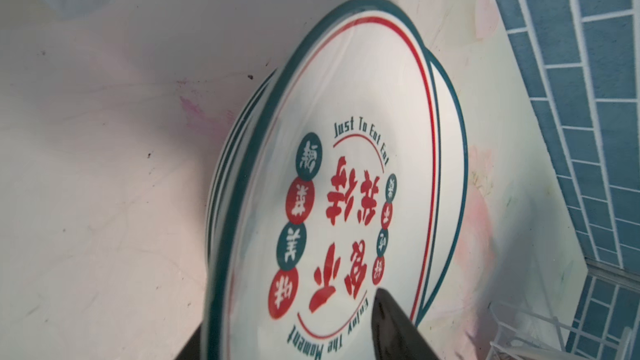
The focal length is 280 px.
The dish rack at column 512, row 351 is the target. How far do I shift sideways and vertically to align?
1. right by 24.1 cm / up by 24.9 cm
2. left by 24.1 cm / down by 24.9 cm
3. right by 24.1 cm / down by 24.9 cm
4. left by 24.1 cm / up by 24.9 cm
3
I need to line up with the plate at column 336, row 200. How far sideways in centimeters?
right by 1.9 cm
Work out how far the plate at column 336, row 200 is from the camera's viewpoint.
1. 14.5 cm
2. 9.6 cm
3. 6.3 cm
4. 22.0 cm
1
Quick check: fingertips to the dish rack at column 512, row 351, along the approach axis, how far?
1. 11.6 cm
2. 6.8 cm
1
